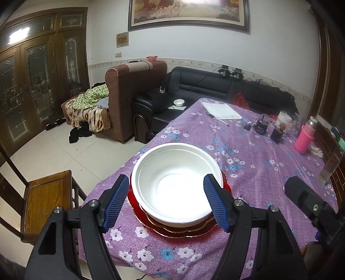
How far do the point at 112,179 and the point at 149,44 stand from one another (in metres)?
2.16

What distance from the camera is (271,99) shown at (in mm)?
1176

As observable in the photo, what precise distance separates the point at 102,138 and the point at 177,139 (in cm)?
151.9

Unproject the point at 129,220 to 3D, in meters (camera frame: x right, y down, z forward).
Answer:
(-0.067, 0.146, 0.206)

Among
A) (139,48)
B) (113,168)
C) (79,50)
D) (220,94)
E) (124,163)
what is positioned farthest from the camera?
(79,50)

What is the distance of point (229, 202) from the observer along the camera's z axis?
0.234 ft

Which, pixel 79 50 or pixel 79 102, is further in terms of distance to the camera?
pixel 79 50

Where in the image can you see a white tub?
(283,120)

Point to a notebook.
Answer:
[221,110]

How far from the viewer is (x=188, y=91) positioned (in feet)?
5.10

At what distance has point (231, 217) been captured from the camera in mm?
60

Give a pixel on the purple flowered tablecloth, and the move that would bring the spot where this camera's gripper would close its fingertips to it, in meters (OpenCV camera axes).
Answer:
[258,172], offset (0.278, 0.058, 0.187)

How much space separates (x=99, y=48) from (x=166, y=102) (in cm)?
221.4

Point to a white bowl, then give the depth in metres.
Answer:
(176, 183), 0.237 metres

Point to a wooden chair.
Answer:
(47, 200)

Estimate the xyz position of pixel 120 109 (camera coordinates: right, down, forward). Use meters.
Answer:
(-0.476, -0.337, 1.298)

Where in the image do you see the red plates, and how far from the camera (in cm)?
[194,231], 17.9 cm

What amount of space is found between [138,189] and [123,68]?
1.27 metres

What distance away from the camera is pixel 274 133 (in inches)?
17.61

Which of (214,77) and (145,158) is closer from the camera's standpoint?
(145,158)

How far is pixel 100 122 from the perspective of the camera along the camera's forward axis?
1.49m

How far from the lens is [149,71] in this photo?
1.45 m

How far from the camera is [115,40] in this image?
6.094ft
